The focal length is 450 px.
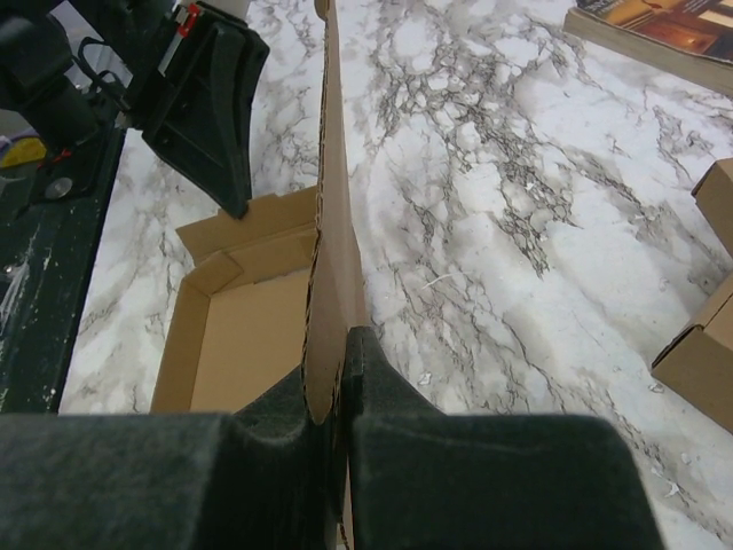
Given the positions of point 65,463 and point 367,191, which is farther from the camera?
point 367,191

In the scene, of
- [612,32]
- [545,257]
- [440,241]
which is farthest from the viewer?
[612,32]

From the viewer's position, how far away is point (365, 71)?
50.9cm

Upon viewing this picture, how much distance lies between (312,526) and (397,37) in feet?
1.882

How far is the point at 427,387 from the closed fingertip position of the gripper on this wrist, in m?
0.169

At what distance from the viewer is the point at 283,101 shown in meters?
0.504

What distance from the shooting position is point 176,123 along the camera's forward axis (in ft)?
1.005

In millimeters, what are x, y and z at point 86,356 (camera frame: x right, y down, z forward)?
(-227, 64, 359)

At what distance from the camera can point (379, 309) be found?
0.340 m

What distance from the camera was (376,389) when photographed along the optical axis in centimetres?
9.1

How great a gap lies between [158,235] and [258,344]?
0.572 feet

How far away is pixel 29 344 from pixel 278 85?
0.364 metres

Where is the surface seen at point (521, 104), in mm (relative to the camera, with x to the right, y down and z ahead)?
(150, -169, 439)

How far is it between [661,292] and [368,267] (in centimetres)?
21.2

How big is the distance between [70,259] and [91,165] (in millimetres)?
124

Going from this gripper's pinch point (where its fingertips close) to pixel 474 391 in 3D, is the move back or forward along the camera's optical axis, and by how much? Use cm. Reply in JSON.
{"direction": "forward", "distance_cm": 14.7}

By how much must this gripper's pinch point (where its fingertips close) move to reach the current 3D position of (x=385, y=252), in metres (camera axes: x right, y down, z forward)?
(0.020, -0.038, 0.219)

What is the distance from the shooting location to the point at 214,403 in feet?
1.002

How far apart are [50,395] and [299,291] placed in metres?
0.210

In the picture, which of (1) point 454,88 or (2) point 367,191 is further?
(1) point 454,88

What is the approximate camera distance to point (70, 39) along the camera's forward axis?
67.3cm

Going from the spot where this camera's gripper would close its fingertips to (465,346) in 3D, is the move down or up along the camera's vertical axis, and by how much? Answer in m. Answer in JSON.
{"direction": "down", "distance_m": 0.030}

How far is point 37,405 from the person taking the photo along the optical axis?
343 mm

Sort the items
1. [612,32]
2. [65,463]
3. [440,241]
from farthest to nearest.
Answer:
[612,32] > [440,241] > [65,463]

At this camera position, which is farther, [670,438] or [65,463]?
[670,438]

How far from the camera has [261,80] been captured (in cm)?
53.4

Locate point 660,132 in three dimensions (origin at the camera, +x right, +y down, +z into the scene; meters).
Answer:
(0.256, -0.127, 0.391)
